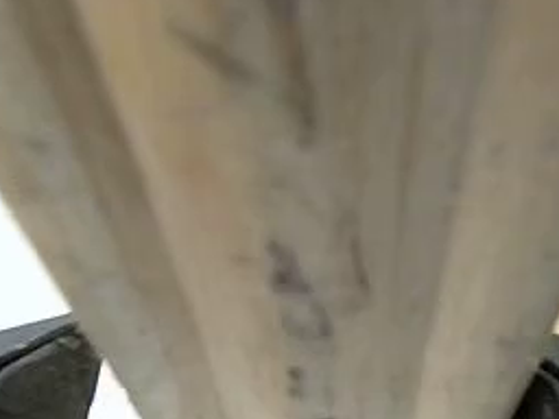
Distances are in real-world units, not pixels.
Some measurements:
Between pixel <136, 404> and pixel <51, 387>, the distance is two centimetres.
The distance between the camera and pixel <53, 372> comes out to eight centimetres.
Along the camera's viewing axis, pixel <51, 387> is eight centimetres out.
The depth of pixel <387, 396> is six centimetres.
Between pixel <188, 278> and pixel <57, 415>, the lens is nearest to pixel <188, 278>.
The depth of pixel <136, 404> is six centimetres.
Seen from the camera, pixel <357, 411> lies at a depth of six centimetres.
